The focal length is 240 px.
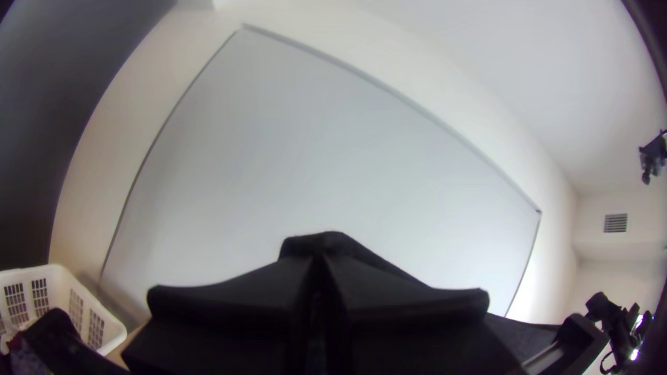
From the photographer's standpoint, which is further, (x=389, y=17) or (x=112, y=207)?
(x=389, y=17)

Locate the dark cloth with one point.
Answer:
[329,242]

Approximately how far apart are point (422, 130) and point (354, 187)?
1.251ft

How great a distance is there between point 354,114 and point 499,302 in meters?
1.148

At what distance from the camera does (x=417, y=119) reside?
897 mm

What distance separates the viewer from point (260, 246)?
797 mm

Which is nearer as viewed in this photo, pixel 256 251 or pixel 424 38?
pixel 256 251

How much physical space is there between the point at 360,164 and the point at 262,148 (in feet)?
1.179

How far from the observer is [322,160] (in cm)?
85.0

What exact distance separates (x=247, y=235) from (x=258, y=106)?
1.575ft

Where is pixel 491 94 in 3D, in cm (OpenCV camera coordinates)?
(93.3, -51.9, 95.0)

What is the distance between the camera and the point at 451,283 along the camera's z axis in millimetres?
836

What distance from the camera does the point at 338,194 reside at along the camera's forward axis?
2.753 ft

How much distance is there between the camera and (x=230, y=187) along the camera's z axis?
32.10 inches

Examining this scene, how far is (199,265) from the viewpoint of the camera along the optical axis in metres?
0.770

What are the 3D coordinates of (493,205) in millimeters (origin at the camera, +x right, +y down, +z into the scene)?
(817, 61, 887)

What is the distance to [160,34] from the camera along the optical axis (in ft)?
2.880
